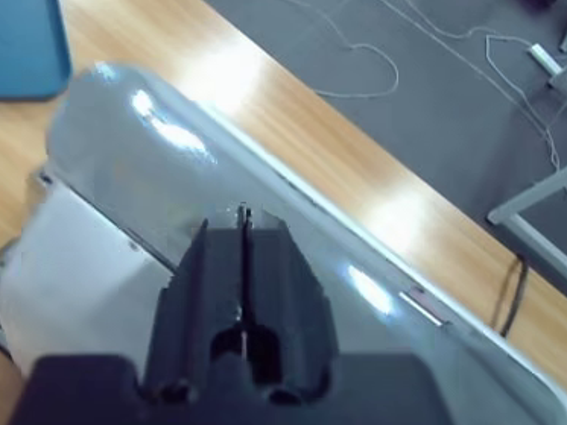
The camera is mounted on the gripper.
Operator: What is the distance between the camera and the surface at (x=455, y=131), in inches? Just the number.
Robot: 78
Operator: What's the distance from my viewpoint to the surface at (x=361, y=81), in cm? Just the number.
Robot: 188
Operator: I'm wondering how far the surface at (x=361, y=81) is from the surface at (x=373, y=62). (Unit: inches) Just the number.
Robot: 6
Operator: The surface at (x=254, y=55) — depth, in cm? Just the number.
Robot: 51
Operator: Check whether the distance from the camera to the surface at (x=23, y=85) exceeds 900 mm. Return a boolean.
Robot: false
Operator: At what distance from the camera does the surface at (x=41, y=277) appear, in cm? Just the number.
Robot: 11
